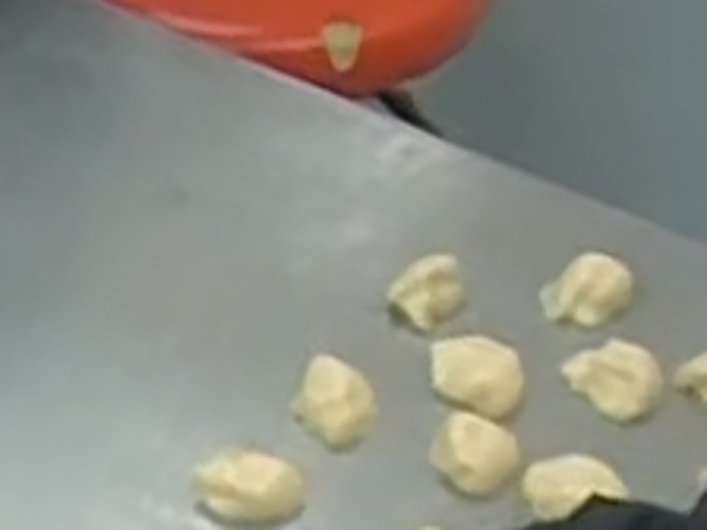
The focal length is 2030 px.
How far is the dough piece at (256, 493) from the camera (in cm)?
61.7
